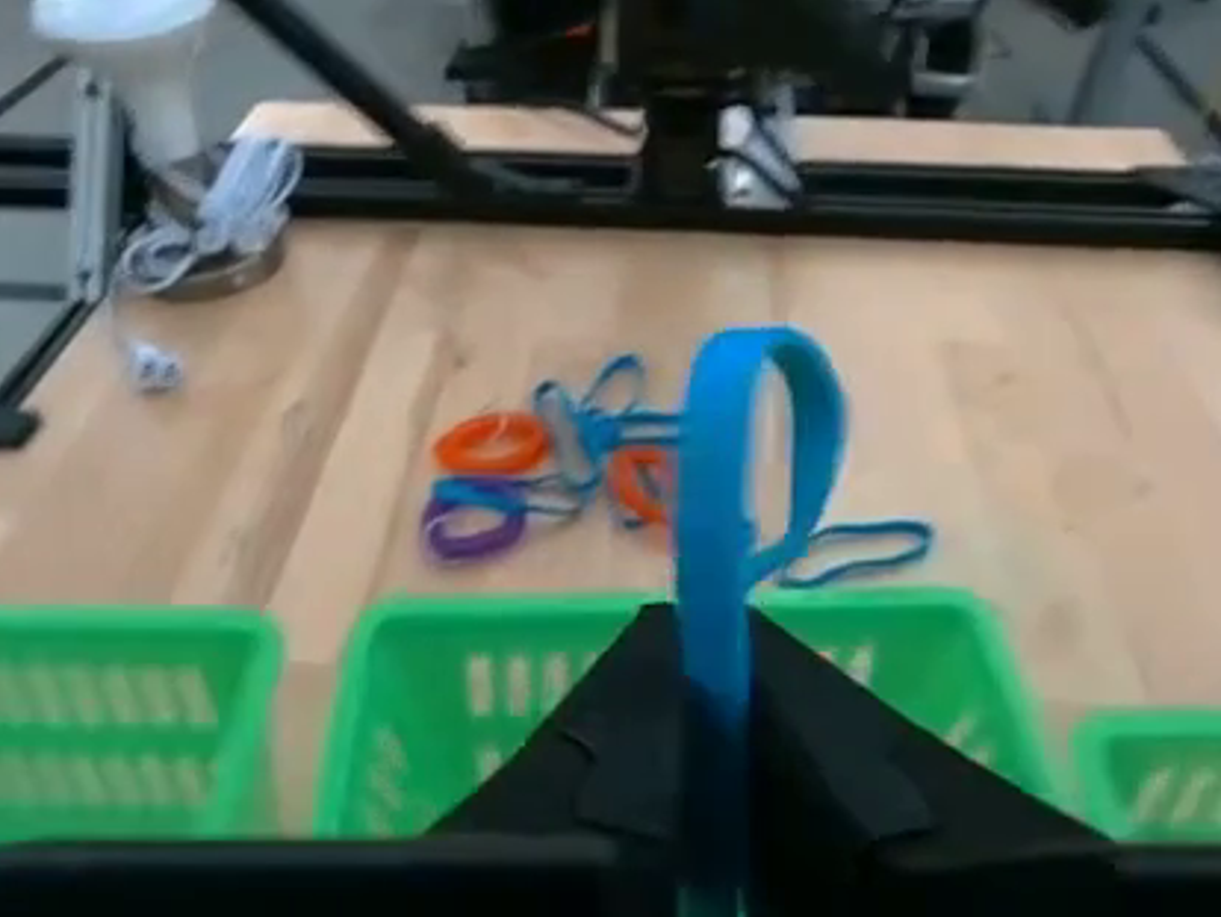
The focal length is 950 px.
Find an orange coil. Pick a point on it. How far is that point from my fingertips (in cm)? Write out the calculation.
Where the fingertips would meet: pixel (692, 641), depth ≈ 10.9 cm
Orange coil: pixel (494, 443), depth ≈ 49.0 cm
Forward = object depth − fingertip depth = 49.0 − 10.9 = 38.1 cm
Right of the fingertips ≈ -6.5 cm
Down from the fingertips ≈ -3.7 cm
Straight-line distance = √(forward² + right² + down²) = √(38.1² + (-6.5)² + (-3.7)²) = 38.8 cm
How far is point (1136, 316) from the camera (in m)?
0.572
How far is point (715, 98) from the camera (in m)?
0.611
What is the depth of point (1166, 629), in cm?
41.1
